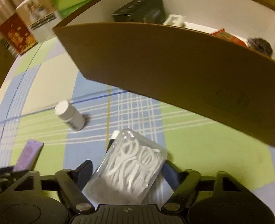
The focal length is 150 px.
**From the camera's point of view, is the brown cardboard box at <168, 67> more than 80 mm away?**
yes

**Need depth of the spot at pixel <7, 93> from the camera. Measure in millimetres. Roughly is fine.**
326

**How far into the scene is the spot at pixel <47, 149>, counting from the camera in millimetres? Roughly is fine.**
206

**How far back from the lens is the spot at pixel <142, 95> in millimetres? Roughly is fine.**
225

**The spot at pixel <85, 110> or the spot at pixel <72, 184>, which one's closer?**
spot at pixel <72, 184>

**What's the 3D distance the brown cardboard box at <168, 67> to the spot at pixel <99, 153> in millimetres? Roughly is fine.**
135

